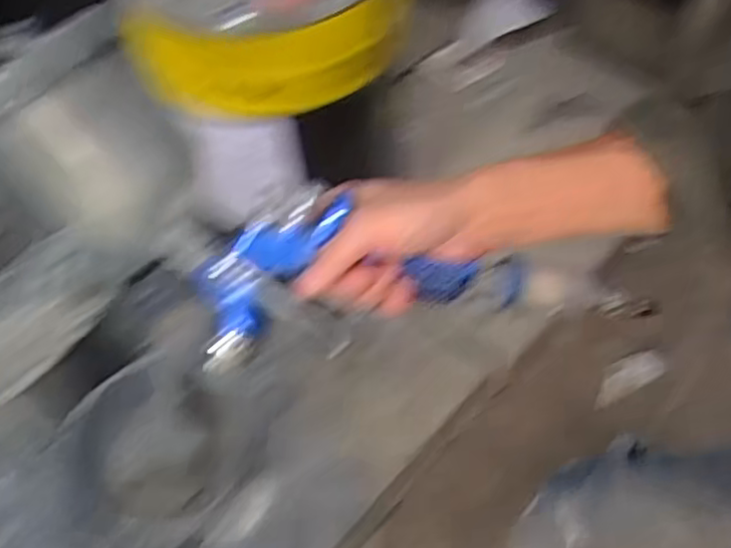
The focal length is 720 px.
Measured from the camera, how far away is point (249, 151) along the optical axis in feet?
2.188

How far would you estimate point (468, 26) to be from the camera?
1.036 meters

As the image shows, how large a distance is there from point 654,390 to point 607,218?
0.395 m

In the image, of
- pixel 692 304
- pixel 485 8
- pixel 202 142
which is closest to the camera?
pixel 202 142

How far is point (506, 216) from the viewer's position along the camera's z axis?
444 mm

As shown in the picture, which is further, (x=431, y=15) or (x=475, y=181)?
(x=431, y=15)

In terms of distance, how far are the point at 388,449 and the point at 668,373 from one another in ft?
1.064

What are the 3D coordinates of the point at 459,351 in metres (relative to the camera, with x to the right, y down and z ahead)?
(0.099, 0.081, 0.754)

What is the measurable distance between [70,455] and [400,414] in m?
0.320

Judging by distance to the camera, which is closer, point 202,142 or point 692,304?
point 202,142

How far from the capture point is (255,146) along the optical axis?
26.22 inches

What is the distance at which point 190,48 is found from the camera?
1.952 ft

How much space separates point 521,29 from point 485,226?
2.188 ft

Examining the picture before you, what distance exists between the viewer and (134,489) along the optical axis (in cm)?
65.5

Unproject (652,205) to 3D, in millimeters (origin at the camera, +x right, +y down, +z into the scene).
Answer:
(182, -43, 452)

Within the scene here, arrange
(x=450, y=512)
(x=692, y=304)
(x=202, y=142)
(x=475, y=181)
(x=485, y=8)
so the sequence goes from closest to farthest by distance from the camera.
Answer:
(x=475, y=181) < (x=202, y=142) < (x=450, y=512) < (x=692, y=304) < (x=485, y=8)

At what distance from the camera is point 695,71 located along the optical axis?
27.88 inches

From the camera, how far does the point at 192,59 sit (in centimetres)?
60.1

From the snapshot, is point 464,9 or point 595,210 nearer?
point 595,210

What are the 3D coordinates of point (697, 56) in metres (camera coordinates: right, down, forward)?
(0.327, -0.214, 0.705)

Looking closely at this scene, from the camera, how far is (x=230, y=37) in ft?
1.955

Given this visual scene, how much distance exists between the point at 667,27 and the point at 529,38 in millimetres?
185

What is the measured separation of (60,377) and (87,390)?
3.6cm
